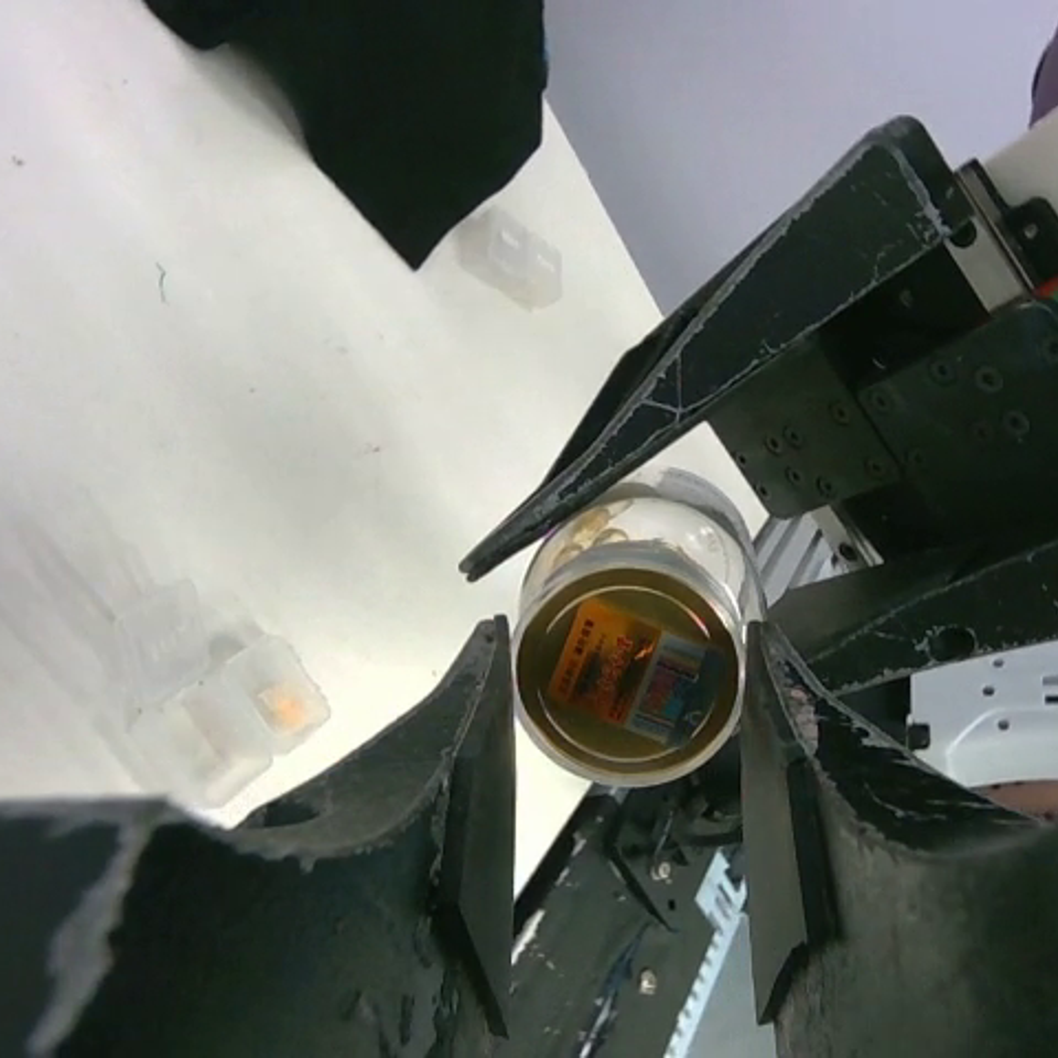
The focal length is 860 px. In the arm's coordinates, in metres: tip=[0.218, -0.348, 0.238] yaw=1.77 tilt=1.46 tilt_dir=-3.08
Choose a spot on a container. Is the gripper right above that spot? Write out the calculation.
Container: at (642, 594)
Going straight down, the gripper lands at: (634, 638)
Offset right in the image: about -0.010 m
Offset up in the image: about 0.002 m
Image right, in the arm's axes = (cos(yaw), sin(yaw)) = (cos(1.77), sin(1.77)) = (-0.198, 0.980)
Image up, in the arm's axes = (-sin(yaw), cos(yaw)) = (-0.980, -0.198)
Move = offset right * image right + offset up * image up = -0.010 * (-0.198, 0.980) + 0.002 * (-0.980, -0.198) = (0.000, -0.010) m
Target = tip + move = (0.218, -0.348) + (0.000, -0.010) = (0.218, -0.358) m
Length of the move = sqrt(0.000^2 + (-0.010)^2) = 0.010 m
Lined up (within 0.02 m)? 0.010 < 0.02, so yes
